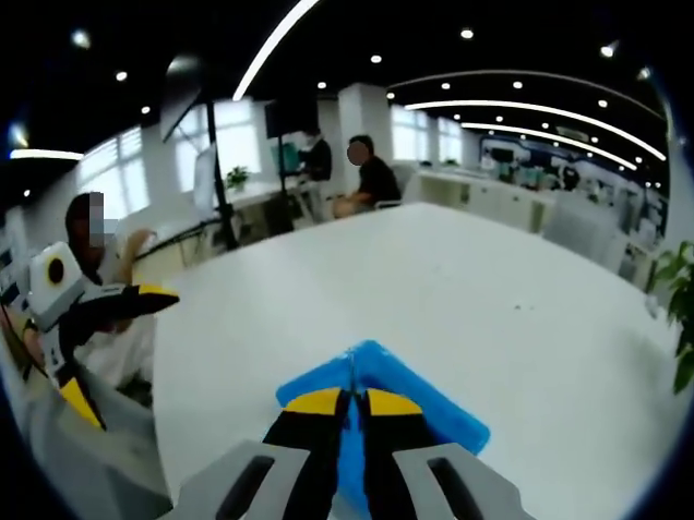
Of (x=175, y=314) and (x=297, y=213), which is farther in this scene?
(x=297, y=213)

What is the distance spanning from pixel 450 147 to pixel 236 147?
4922 millimetres

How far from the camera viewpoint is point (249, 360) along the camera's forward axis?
0.29 metres

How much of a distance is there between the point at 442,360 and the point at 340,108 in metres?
4.20

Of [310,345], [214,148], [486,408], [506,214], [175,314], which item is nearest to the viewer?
[486,408]

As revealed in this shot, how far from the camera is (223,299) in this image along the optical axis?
0.43 m

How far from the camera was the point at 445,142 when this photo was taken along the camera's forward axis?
496.6cm

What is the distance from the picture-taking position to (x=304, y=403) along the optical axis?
0.257 ft

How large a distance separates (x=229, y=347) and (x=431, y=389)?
29.3cm

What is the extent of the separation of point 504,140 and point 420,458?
579.8 cm

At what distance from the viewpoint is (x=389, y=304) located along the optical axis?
1.288ft

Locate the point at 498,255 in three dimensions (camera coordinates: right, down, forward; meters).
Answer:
(0.422, -0.019, 0.549)

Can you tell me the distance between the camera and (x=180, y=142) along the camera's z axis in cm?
258.6

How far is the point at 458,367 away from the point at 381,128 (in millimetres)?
4025

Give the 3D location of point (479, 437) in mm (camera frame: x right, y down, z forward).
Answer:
(112, 147, 127)

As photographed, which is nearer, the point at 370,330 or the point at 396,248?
the point at 370,330

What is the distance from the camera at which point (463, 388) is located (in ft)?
0.73

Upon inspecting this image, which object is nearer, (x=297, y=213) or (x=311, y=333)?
(x=311, y=333)

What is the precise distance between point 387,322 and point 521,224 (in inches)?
91.77

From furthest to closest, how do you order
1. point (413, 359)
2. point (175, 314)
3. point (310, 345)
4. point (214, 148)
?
point (214, 148)
point (175, 314)
point (310, 345)
point (413, 359)

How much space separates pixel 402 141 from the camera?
450.9cm

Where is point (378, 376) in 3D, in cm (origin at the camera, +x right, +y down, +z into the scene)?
(3.6, 13.6, 24.4)

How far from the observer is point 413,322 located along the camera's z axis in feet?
1.14
